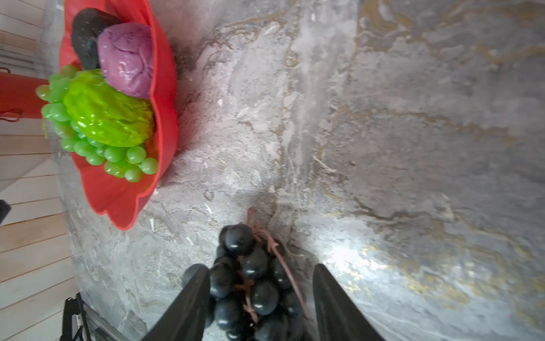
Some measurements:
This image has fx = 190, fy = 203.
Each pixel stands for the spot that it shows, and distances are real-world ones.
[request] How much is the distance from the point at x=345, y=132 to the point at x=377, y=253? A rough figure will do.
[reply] 7 centimeters
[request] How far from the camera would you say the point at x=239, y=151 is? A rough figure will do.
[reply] 17 centimeters
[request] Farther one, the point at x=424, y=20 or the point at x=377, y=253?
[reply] the point at x=377, y=253
